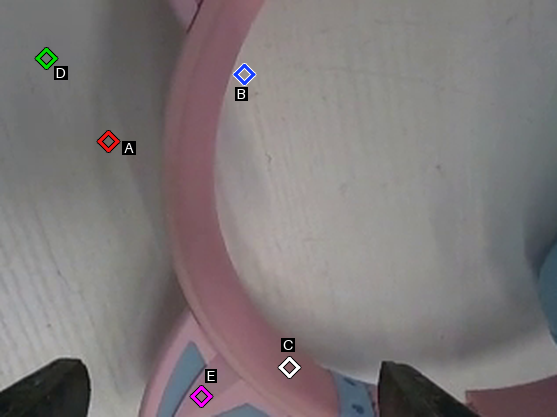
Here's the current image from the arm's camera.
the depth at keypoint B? Its depth is about 19.4 centimeters.
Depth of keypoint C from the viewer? Its depth is about 19.9 centimeters.
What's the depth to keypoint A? The camera is 19.0 centimeters from keypoint A.
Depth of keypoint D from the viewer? That's 18.0 centimeters.
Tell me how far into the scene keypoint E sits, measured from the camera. Approximately 19.8 centimeters.
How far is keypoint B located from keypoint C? Roughly 8.4 centimeters.
